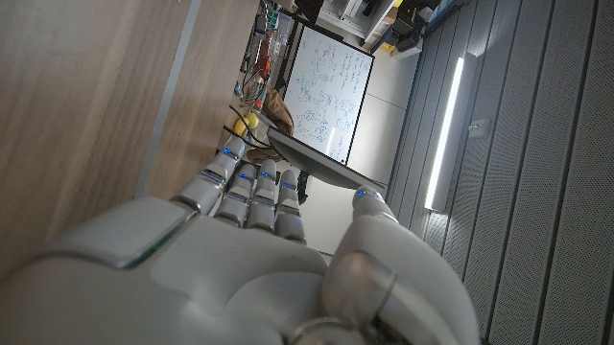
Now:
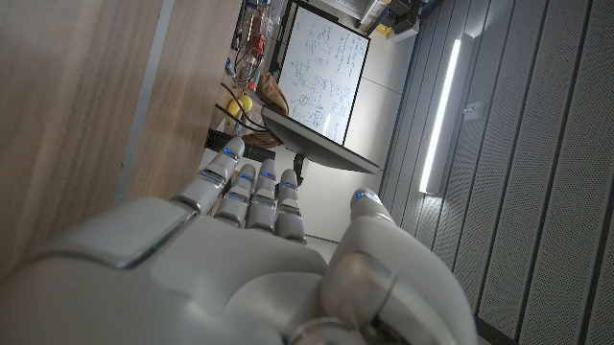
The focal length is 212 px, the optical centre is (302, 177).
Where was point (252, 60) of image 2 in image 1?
[259, 80]
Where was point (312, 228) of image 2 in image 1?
[315, 244]
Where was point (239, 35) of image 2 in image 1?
[247, 59]
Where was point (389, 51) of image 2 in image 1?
[393, 68]
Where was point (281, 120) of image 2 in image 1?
[286, 140]
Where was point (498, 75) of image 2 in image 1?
[502, 92]
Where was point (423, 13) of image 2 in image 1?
[426, 33]
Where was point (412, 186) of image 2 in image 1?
[416, 203]
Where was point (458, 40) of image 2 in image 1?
[461, 58]
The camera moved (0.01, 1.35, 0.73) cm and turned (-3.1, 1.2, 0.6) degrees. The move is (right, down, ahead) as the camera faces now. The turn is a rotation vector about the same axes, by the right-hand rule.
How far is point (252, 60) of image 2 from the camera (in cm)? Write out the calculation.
Same point in image 1: (259, 80)
Lens distortion: small, but non-square pixels can throw off triangulation
Estimated depth ≈ 85.4 cm
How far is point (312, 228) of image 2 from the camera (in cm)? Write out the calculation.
Same point in image 1: (315, 244)
Lens distortion: small
Corrected for the turn = (315, 244) rotated by (3.1, -1.2, -0.6) degrees = (311, 231)
Shift in y = 231 - 228 = 3 px, too small to triangulate
Estimated depth ≈ 239.2 cm
